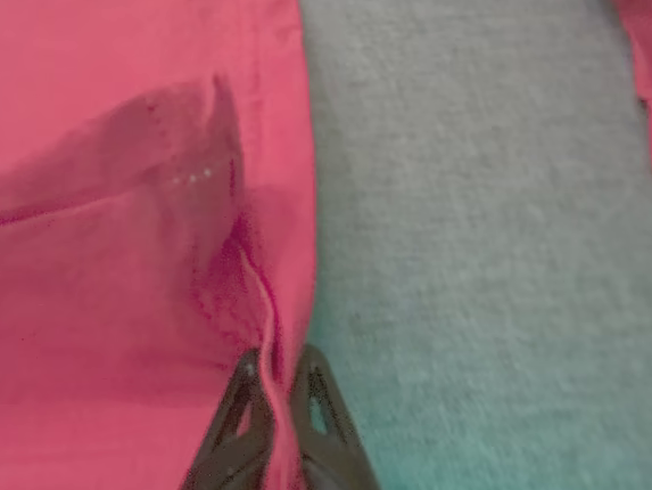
The range from the camera to the point at [436, 7] is 17.2 cm.
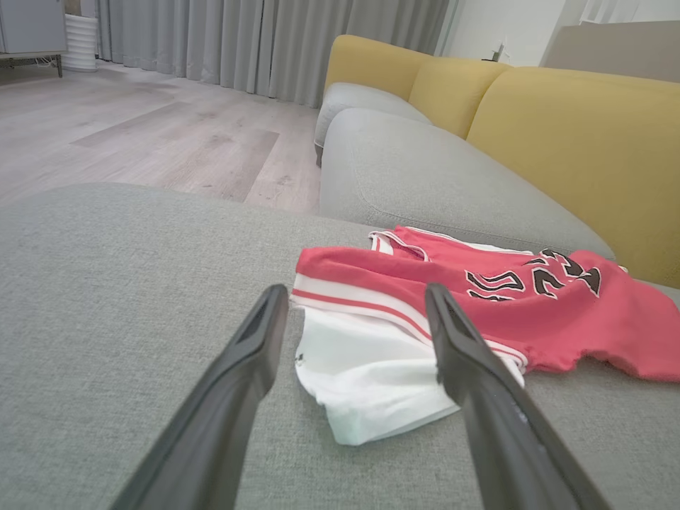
The range from the camera to the garment seen at [575, 312] is 26.8 cm.
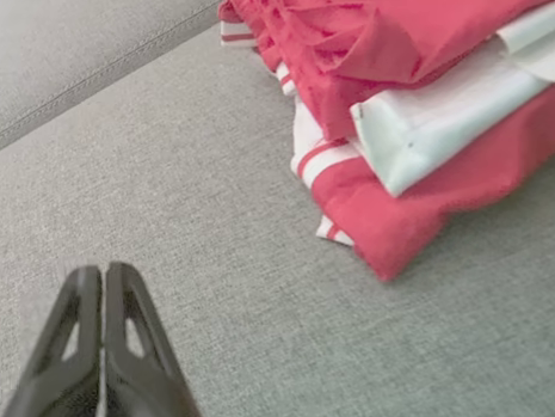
The range from the camera to the point at [324, 62] is 22.1 cm.
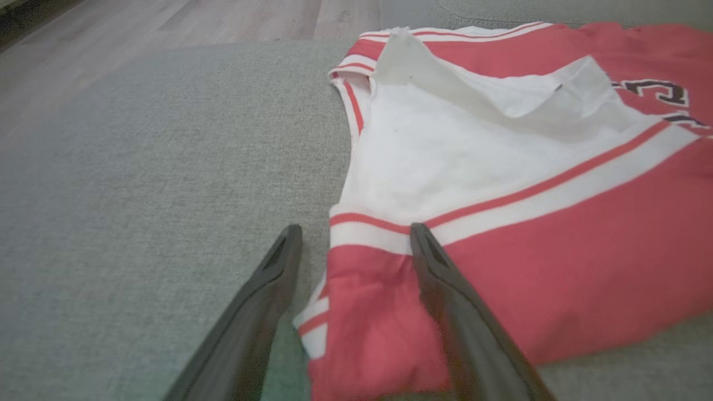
The range from the camera to the point at [322, 216] is 11.1 cm.
